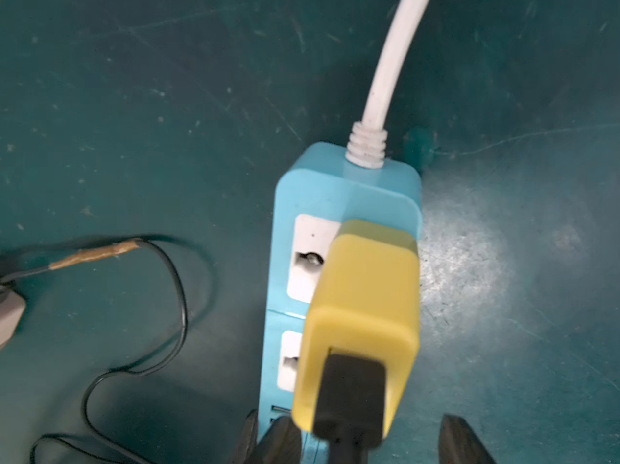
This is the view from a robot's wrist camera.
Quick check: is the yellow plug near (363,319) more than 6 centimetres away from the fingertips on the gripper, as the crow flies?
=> Nope.
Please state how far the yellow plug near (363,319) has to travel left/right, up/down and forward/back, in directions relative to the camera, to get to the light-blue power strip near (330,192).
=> Left by 1.0 centimetres, up by 3.2 centimetres and forward by 2.7 centimetres.
